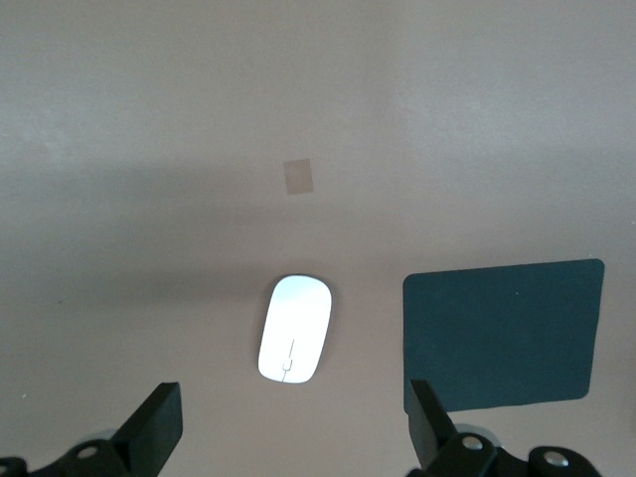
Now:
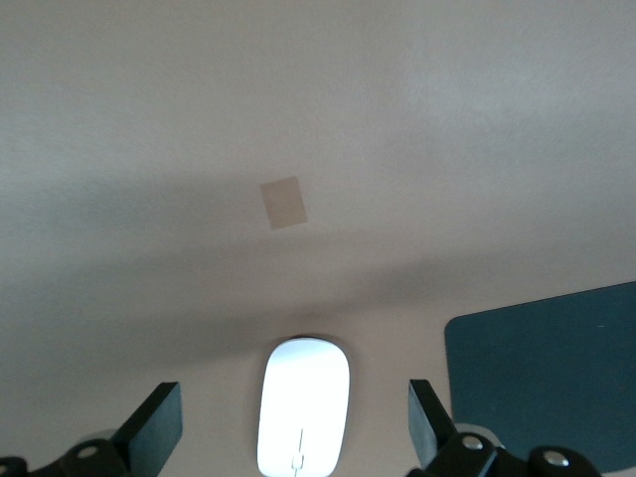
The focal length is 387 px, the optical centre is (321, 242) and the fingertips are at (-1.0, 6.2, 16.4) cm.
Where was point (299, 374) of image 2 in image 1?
[294, 301]
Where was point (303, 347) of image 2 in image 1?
[299, 281]
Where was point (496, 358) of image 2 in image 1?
[439, 308]
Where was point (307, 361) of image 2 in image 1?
[301, 291]
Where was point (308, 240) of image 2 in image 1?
[312, 207]
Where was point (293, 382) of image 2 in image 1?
[289, 306]
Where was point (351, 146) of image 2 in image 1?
[350, 142]
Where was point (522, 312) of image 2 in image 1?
[460, 276]
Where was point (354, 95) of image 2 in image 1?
[355, 107]
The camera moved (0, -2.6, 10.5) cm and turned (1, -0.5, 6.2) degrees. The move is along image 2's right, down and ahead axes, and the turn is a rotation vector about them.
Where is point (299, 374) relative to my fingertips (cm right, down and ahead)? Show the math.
Match in image 1: (294, 301)
Lens distortion: small
Without the rotation = (294, 301) rotated by (-1, 0.5, -6.2) degrees = (304, 310)
Disparity in y = 310 − 374 = -64 px
Pixels from centre = 310 − 242 = 68 px
Depth = (focal length × move down − pixels from centre × move ahead) ÷ disparity = (387 × (-2.6) − 68 × 10.5) ÷ (-64) = (-1006.2 − 714) ÷ (-64) = -1720.2 ÷ (-64) = 26.9 cm
Right of the camera = (x − centre x) × depth ÷ focal length = (299 − 321) × 26.9 ÷ 387 = -1.5 cm
Down from the camera = (y − centre y) × depth ÷ focal length = (374 − 242) × 26.9 ÷ 387 = 9.2 cm
From the fingertips = (right, down, depth) − fingertips = (-1.5, 9.2, 26.9) − (-1.0, 6.2, 16.4) = (-0.5, 3.0, 10.5) cm
Would closing now pinch that exact spot? no
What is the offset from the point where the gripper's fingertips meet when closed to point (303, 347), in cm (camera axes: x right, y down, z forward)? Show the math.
Match in image 1: (299, 281)
Lens distortion: small
Without the rotation = (299, 281) rotated by (-1, 0.5, -6.2) degrees = (307, 290)
Disparity in y = 290 − 347 = -57 px
Pixels from centre = 290 − 242 = 48 px
Depth = (focal length × move down − pixels from centre × move ahead) ÷ disparity = (387 × (-2.6) − 48 × 10.5) ÷ (-57) = (-1006.2 − 504) ÷ (-57) = -1510.2 ÷ (-57) = 26.5 cm
Right of the camera = (x − centre x) × depth ÷ focal length = (303 − 321) × 26.5 ÷ 387 = -1.2 cm
Down from the camera = (y − centre y) × depth ÷ focal length = (347 − 242) × 26.5 ÷ 387 = 7.2 cm
From the fingertips = (right, down, depth) − fingertips = (-1.2, 7.2, 26.5) − (-1.0, 6.2, 16.4) = (-0.2, 1.0, 10.1) cm
Would closing now pinch that exact spot? no
